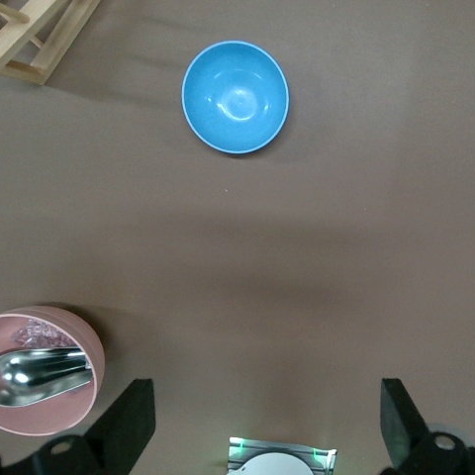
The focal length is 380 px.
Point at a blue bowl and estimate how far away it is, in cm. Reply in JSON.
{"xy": [236, 98], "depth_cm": 51.5}
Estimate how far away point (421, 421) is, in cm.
11.7
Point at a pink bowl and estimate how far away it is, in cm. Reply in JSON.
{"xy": [55, 415], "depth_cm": 57.3}
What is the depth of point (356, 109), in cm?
53.2
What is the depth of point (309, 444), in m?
0.68
